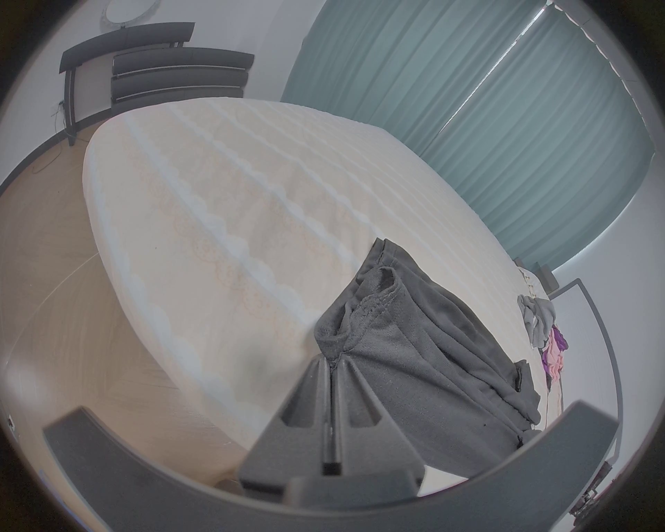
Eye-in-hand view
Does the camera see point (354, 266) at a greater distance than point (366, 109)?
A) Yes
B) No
B)
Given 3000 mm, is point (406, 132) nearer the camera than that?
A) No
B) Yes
B)
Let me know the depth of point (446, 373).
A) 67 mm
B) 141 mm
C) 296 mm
B)
